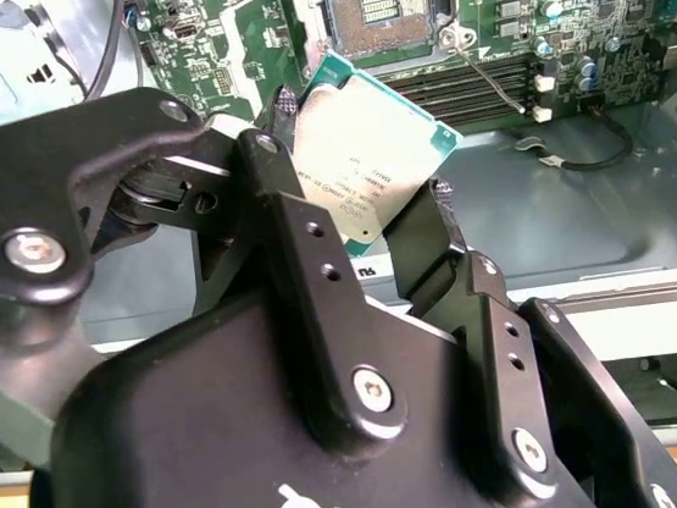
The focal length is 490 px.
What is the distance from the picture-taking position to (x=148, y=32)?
279 millimetres

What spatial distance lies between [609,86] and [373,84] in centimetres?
23.6

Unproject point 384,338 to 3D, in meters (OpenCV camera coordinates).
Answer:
(0.008, 0.016, 0.089)

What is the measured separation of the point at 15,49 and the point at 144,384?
0.216 meters

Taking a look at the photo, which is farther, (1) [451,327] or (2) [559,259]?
(2) [559,259]

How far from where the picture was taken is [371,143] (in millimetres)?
144

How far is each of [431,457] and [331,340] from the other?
24 mm

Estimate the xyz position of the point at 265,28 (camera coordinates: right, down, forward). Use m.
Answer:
(-0.042, -0.130, 0.278)

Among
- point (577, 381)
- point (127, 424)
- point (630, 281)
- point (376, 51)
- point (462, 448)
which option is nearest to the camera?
point (127, 424)

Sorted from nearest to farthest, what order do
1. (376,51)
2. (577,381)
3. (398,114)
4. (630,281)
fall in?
(577,381) → (398,114) → (630,281) → (376,51)

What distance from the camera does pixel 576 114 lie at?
316 millimetres

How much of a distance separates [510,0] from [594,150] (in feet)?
0.324

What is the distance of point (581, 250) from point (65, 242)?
0.770ft

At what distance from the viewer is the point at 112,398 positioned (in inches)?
2.21

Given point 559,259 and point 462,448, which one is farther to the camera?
point 559,259

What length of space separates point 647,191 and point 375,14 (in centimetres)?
17.4

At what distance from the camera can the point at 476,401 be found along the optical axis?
0.278 ft

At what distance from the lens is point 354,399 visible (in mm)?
64

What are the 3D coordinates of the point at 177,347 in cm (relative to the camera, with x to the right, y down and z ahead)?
(-2.2, 1.3, 6.5)

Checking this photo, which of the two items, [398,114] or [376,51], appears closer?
[398,114]

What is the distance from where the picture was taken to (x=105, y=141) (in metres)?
0.085

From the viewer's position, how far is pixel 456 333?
0.356 feet

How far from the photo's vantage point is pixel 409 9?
0.886ft
